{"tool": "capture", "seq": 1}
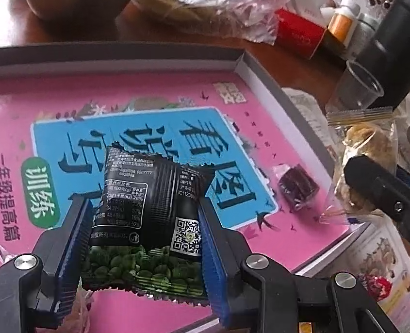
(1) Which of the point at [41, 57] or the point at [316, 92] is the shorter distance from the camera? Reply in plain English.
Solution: The closer one is the point at [41, 57].
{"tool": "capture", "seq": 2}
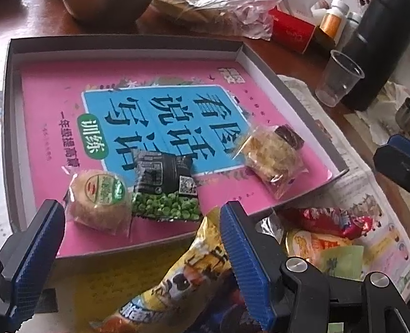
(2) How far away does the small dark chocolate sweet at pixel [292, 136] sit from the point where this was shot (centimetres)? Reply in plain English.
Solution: Depth: 29.8 centimeters.
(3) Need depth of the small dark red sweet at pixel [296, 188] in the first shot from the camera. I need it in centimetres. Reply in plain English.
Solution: Close to 23.2 centimeters.
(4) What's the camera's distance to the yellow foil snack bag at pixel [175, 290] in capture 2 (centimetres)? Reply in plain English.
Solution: Maybe 15.0 centimeters.
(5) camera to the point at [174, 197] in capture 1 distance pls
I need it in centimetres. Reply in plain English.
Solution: That's 11.4 centimeters.
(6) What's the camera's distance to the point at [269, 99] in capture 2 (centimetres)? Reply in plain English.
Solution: Depth: 37.1 centimeters.
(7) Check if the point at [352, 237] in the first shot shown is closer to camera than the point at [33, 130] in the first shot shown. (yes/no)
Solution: No.
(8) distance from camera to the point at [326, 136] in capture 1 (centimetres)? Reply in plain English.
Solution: 35.4 centimeters from the camera.
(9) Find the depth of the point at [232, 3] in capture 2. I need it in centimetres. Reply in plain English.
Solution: Roughly 37.7 centimeters.
